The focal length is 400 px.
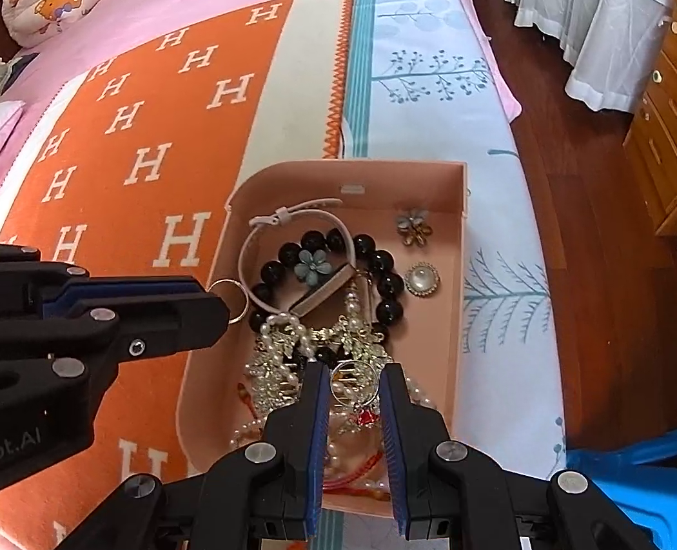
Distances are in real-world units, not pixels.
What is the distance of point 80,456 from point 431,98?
0.397 metres

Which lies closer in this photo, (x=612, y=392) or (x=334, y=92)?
(x=334, y=92)

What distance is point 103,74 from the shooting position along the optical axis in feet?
1.622

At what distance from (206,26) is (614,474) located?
0.958m

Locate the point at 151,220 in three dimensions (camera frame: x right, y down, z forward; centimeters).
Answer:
(-15.8, -4.6, 30.6)

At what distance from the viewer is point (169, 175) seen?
0.325 m

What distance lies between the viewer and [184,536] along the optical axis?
6.3 centimetres

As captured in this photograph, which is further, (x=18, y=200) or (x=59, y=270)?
(x=18, y=200)

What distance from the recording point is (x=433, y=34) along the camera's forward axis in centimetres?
34.8

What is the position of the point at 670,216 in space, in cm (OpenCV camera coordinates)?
(90.2, -16.3, 78.8)

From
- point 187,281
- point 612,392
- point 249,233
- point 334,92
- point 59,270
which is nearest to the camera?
point 59,270

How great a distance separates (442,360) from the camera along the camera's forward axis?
208 millimetres

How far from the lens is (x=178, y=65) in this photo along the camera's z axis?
42.6cm

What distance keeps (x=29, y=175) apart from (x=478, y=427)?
60.0cm

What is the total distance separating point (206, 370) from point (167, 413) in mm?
63

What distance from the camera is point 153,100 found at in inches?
15.64

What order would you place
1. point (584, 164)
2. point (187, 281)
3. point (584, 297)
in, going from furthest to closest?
point (584, 164), point (584, 297), point (187, 281)

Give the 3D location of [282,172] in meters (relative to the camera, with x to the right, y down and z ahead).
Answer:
(-0.034, -0.062, 0.232)

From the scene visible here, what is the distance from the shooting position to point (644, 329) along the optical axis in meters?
0.779

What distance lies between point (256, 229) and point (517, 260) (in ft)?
0.514

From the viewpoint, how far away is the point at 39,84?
3.159 ft

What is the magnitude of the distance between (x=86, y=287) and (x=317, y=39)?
0.382 m

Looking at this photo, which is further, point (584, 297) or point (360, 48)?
point (584, 297)
